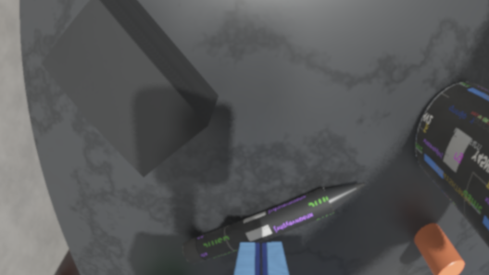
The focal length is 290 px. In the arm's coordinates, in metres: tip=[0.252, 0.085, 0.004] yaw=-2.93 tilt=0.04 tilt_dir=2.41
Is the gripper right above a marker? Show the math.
Marker: pixel (269, 223)
Spot straight below the gripper: (257, 191)
Offset right in the picture ≈ 0.006 m
Offset up in the picture ≈ -0.012 m
Picture right, in the arm's axes = (cos(yaw), sin(yaw)) = (cos(-2.93), sin(-2.93)) = (-0.978, -0.210)
Picture up, in the arm's axes = (-sin(yaw), cos(yaw)) = (0.210, -0.978)
Move = offset right × picture right + offset up × picture up = 0.006 × (-0.978, -0.210) + (-0.012) × (0.210, -0.978) = (-0.008, 0.010) m
Target = tip + move = (0.252, 0.085) + (-0.008, 0.010) = (0.244, 0.095) m
Distance to move = √((-0.008)² + 0.010²) = 0.013 m
Lined up (within 0.02 m)? 0.013 < 0.02, so yes
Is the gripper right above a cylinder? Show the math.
Cylinder: pixel (438, 253)
Spot straight below the gripper: (257, 191)
Offset right in the picture ≈ 0.124 m
Offset up in the picture ≈ -0.043 m
Picture right, in the arm's axes = (cos(yaw), sin(yaw)) = (cos(-2.93), sin(-2.93)) = (-0.978, -0.210)
Picture up, in the arm's axes = (-sin(yaw), cos(yaw)) = (0.210, -0.978)
Move = offset right × picture right + offset up × picture up = 0.124 × (-0.978, -0.210) + (-0.043) × (0.210, -0.978) = (-0.130, 0.016) m
Target = tip + move = (0.252, 0.085) + (-0.130, 0.016) = (0.122, 0.101) m
Distance to move = √((-0.130)² + 0.016²) = 0.131 m
Lined up (within 0.02 m)? 0.131 ≥ 0.02, so no
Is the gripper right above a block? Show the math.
Block: pixel (131, 81)
Spot straight below the gripper: (257, 191)
Offset right in the picture ≈ -0.047 m
Offset up in the picture ≈ 0.078 m
Picture right, in the arm's axes = (cos(yaw), sin(yaw)) = (cos(-2.93), sin(-2.93)) = (-0.978, -0.210)
Picture up, in the arm's axes = (-sin(yaw), cos(yaw)) = (0.210, -0.978)
Move = offset right × picture right + offset up × picture up = -0.047 × (-0.978, -0.210) + 0.078 × (0.210, -0.978) = (0.062, -0.066) m
Target = tip + move = (0.252, 0.085) + (0.062, -0.066) = (0.314, 0.019) m
Distance to move = √(0.062² + (-0.066)²) = 0.091 m
Lined up (within 0.02 m)? 0.091 ≥ 0.02, so no
